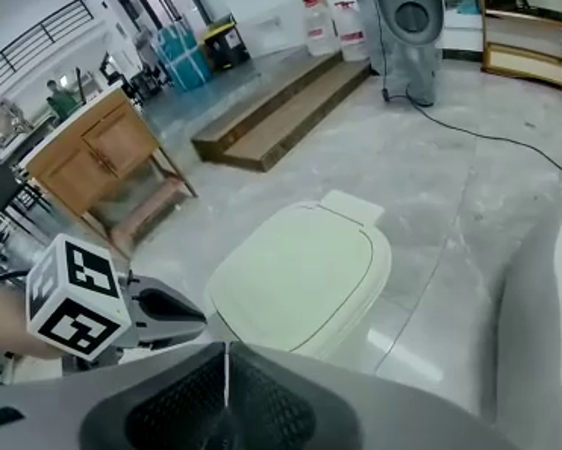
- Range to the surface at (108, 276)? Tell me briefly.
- Roughly 17.0 cm from the viewpoint.
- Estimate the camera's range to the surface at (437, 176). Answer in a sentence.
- That's 91.1 cm.
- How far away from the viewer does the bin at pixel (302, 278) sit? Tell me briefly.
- 32.9 cm, roughly.
